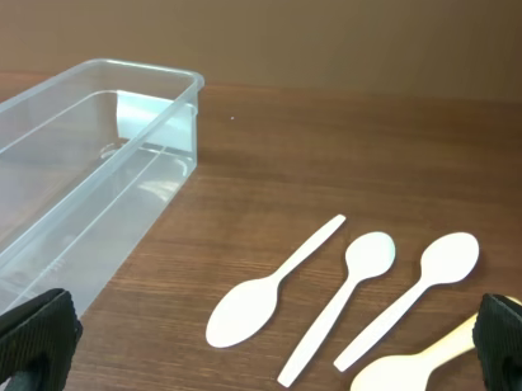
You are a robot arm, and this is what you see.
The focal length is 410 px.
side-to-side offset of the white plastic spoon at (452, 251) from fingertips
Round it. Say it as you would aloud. fifteen centimetres to the right
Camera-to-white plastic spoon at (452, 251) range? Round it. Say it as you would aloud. thirty-four centimetres
